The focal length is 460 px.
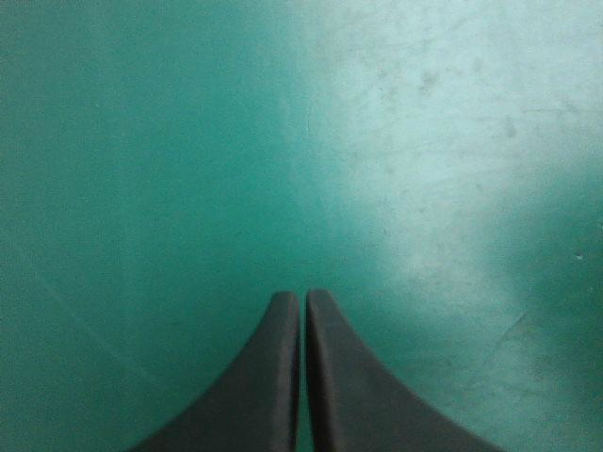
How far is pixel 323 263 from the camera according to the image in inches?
6.76

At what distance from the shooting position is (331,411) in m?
0.068

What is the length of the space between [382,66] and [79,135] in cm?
12.2

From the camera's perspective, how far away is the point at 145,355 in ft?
0.581

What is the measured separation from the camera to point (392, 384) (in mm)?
75

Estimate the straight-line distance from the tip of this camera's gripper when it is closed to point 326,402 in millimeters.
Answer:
49

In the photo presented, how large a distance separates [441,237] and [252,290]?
7.1 centimetres

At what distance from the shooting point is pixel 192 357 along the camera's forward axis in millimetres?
175

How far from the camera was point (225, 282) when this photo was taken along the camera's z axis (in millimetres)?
176

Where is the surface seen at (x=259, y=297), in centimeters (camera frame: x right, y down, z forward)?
(-1.4, 3.5, 17.3)

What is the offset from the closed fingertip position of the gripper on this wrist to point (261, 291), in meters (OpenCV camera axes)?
(-0.015, 0.002, 0.053)

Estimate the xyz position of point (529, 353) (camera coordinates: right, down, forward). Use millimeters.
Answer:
(79, 52, 161)

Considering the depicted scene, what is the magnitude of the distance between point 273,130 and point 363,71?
0.040 meters

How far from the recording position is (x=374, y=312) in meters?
0.168

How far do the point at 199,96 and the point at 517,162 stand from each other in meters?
0.121

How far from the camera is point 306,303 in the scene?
0.109 metres

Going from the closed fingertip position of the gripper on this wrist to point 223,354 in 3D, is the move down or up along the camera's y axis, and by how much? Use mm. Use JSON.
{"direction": "down", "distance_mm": 25}

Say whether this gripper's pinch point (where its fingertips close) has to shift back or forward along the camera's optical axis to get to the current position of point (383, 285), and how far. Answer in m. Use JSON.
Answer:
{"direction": "forward", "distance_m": 0.049}

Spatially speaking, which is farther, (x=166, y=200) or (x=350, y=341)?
(x=166, y=200)

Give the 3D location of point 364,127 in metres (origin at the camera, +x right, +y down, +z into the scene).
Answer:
(0.025, -0.028, 0.174)

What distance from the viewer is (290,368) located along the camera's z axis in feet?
0.281

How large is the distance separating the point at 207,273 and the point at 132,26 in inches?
4.09

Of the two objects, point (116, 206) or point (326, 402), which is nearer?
point (326, 402)

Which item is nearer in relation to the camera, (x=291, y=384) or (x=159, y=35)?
(x=291, y=384)

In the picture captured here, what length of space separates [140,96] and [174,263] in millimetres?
68
